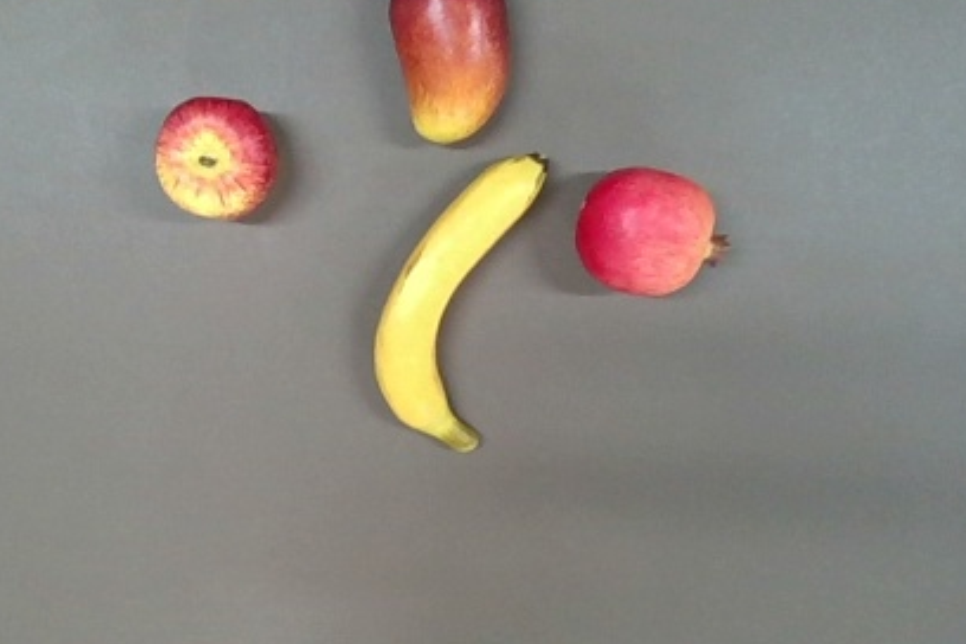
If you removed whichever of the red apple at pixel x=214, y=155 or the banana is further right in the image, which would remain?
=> The red apple.
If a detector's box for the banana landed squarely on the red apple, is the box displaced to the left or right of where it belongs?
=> Left.
